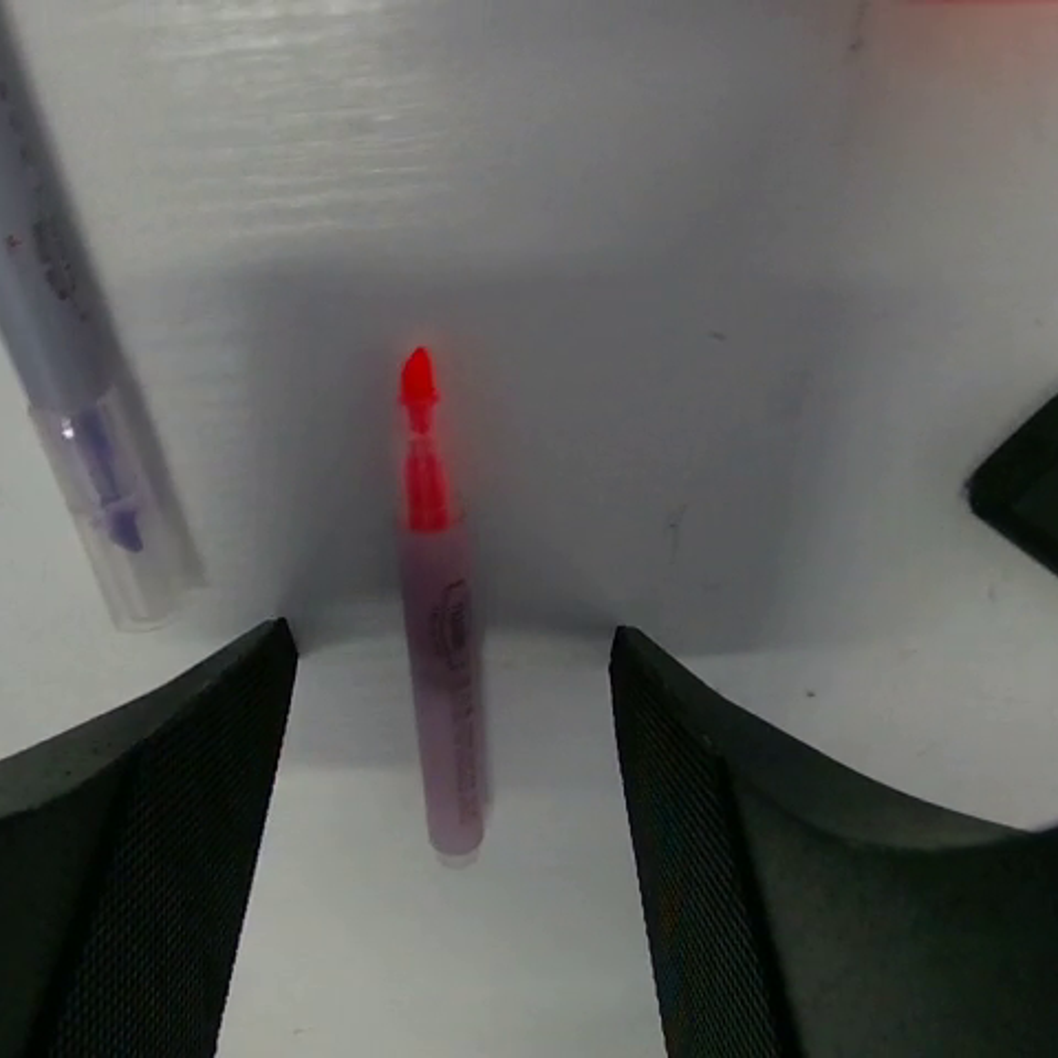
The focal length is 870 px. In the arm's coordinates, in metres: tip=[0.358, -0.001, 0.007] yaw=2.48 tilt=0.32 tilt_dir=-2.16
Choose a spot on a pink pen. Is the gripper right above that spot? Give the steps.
Pink pen: at (444, 638)
Where the gripper would land: (447, 637)
Offset right in the picture: about 0.000 m
Offset up in the picture: about 0.000 m
Picture right, in the arm's axes = (cos(yaw), sin(yaw)) = (cos(2.48), sin(2.48)) = (-0.789, 0.614)
Picture up, in the arm's axes = (-sin(yaw), cos(yaw)) = (-0.614, -0.789)
Move = offset right * picture right + offset up * picture up = 0.000 * (-0.789, 0.614) + 0.000 * (-0.614, -0.789) = (0.000, 0.000) m
New position = tip + move = (0.358, -0.001) + (0.000, 0.000) = (0.358, -0.001) m
Distance to move = sqrt(0.000^2 + 0.000^2) = 0.000 m
Lined up (within 0.02 m)? 0.000 < 0.02, so yes
